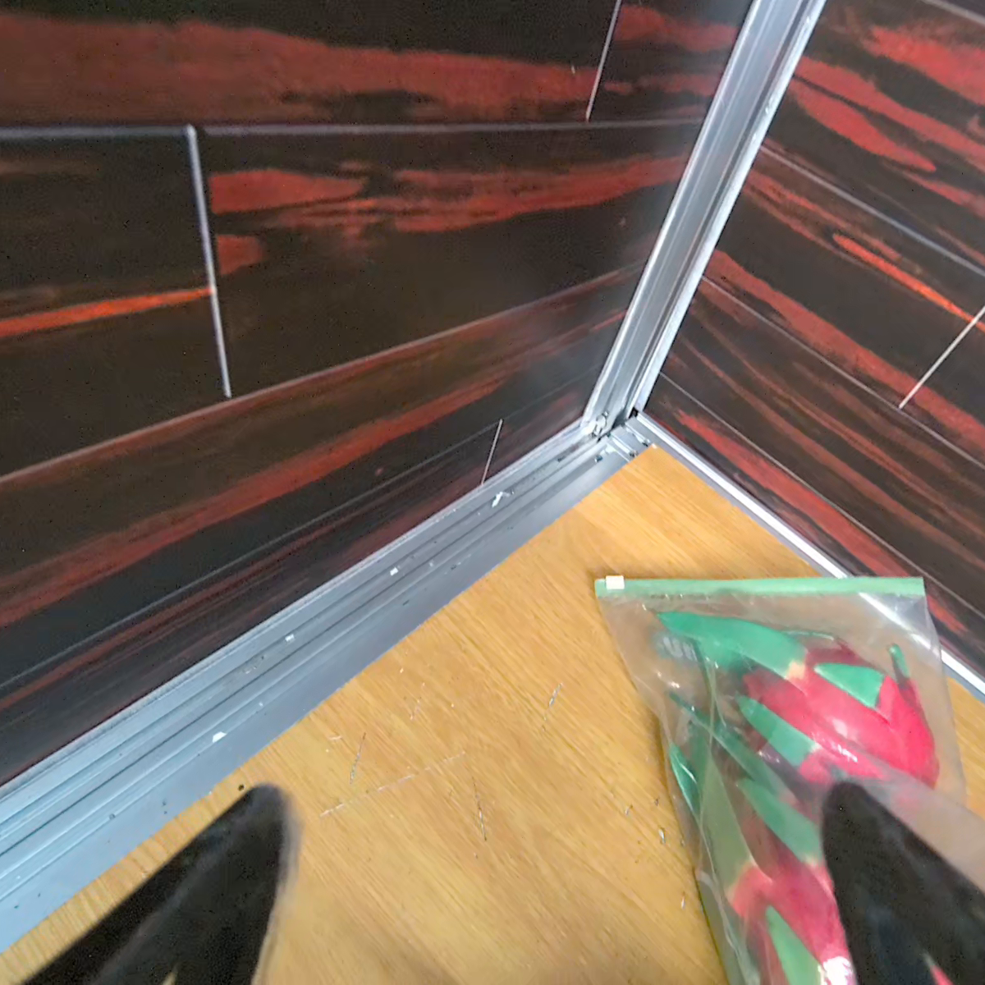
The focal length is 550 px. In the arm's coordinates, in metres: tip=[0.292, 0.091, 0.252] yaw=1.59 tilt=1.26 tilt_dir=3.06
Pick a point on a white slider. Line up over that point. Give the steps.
White slider: at (612, 582)
Where the gripper would land: (386, 983)
Gap right in the picture ≈ 0.129 m
Gap up in the picture ≈ 0.230 m
Picture right, in the arm's axes = (cos(yaw), sin(yaw)) = (cos(1.59), sin(1.59)) = (-0.019, 1.000)
Picture up, in the arm's axes = (-sin(yaw), cos(yaw)) = (-1.000, -0.019)
Move = gap right × picture right + gap up × picture up = 0.129 × (-0.019, 1.000) + 0.230 × (-1.000, -0.019) = (-0.232, 0.125) m
Target = tip + move = (0.292, 0.091) + (-0.232, 0.125) = (0.060, 0.216) m
Distance to move = √((-0.232)² + 0.125²) = 0.264 m
Lined up before moving (within 0.02 m)? 0.264 ≥ 0.02, so no
